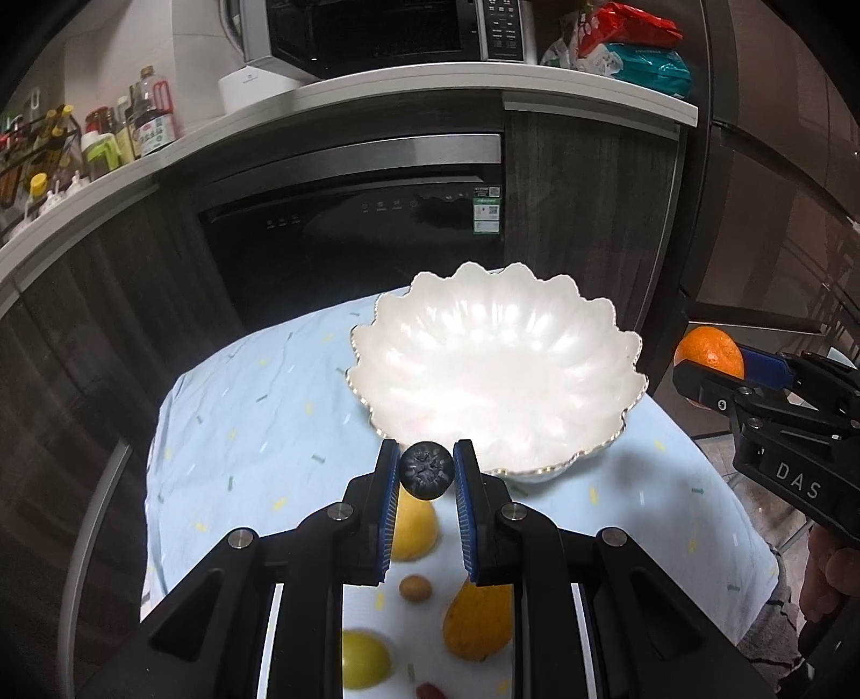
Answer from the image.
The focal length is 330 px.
Along the camera's depth axis, the white scalloped bowl seen at (x=503, y=360) relative to the blueberry is farther.
the on-screen vertical direction for getting the blueberry to the white scalloped bowl seen at (x=503, y=360) is up
